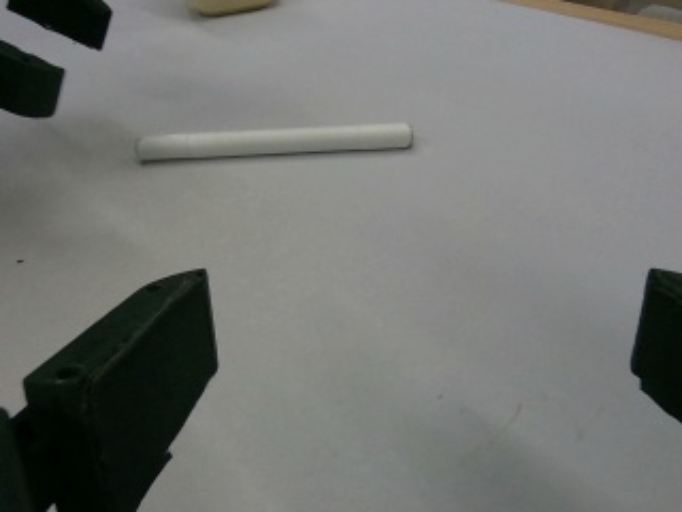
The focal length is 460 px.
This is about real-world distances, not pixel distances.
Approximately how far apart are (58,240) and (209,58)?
0.628 ft

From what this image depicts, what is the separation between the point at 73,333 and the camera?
0.179 m

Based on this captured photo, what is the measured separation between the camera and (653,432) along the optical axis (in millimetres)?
127

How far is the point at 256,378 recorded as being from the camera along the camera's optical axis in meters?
0.156

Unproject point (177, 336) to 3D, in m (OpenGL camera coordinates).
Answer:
(-0.026, -0.013, -0.078)

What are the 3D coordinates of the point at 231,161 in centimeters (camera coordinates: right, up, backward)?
(-5.7, 5.0, -25.1)

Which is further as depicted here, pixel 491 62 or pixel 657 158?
pixel 491 62

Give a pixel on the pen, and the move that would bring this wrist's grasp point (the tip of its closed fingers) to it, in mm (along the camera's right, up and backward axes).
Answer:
[275,139], offset (-53, 68, -137)

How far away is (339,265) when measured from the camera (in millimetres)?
188

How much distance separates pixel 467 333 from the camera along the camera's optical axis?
158 millimetres

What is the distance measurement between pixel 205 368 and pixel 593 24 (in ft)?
1.260

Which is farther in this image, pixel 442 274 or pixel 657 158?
pixel 657 158

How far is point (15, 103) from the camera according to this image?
184mm

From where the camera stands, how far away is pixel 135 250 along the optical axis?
0.682ft

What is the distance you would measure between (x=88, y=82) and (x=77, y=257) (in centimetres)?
18.8

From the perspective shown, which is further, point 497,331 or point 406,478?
point 497,331

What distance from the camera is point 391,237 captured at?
7.71 inches

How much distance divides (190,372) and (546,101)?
258 mm
